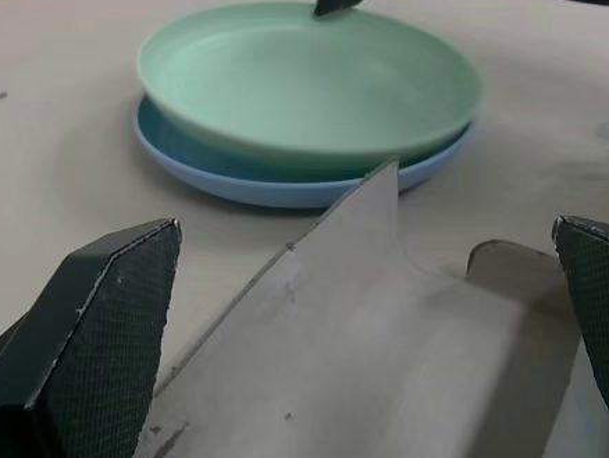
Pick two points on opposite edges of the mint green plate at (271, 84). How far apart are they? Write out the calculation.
True span ≈ 18.8 cm
Endpoints: (138, 66), (474, 113)
Apparent span = √((474 − 138)² + (113 − 66)²) = 339 px
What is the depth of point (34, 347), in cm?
6.0
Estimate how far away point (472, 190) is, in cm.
28.9
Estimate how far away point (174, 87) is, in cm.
31.8
